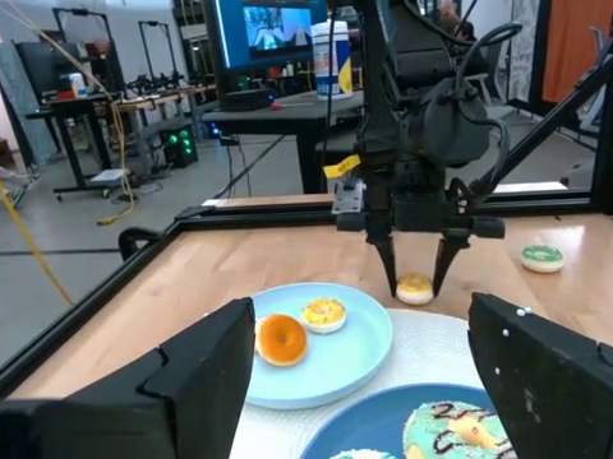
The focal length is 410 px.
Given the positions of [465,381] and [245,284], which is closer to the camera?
[465,381]

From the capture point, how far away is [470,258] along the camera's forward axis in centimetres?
56.8

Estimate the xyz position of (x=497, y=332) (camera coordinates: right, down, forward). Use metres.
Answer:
(0.042, 0.022, 0.088)

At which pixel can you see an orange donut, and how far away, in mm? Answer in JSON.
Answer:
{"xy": [280, 338], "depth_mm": 398}

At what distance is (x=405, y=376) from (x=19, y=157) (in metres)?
5.837

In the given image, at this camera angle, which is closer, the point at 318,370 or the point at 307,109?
the point at 318,370

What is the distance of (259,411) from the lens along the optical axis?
353mm

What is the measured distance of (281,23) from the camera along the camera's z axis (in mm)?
1369

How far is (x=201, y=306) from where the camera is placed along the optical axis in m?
0.527

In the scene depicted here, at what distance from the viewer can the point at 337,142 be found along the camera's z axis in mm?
1079

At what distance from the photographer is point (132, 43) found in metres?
4.935

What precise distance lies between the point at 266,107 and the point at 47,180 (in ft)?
15.350

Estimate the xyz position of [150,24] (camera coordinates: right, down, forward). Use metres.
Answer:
(-1.797, -2.360, 4.808)

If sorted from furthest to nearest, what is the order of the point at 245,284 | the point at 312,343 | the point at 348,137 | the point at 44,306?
1. the point at 44,306
2. the point at 348,137
3. the point at 245,284
4. the point at 312,343

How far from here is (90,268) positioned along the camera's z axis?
263.0 centimetres

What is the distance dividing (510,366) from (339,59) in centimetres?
125.3

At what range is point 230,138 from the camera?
4.672 ft

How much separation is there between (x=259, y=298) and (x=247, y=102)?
2.998 feet
